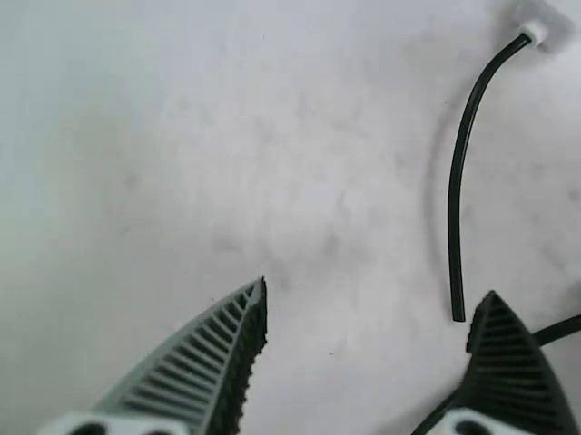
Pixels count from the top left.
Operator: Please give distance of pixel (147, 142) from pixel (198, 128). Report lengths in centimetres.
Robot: 2 cm
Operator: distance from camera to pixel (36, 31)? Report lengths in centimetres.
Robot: 18 cm
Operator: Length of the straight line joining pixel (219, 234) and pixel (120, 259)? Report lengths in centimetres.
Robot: 4 cm
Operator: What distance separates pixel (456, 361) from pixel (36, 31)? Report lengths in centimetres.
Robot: 22 cm
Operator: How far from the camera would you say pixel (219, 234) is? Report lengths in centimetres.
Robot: 16 cm
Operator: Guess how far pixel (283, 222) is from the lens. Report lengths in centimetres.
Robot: 16 cm
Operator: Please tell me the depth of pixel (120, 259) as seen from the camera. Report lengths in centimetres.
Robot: 17 cm
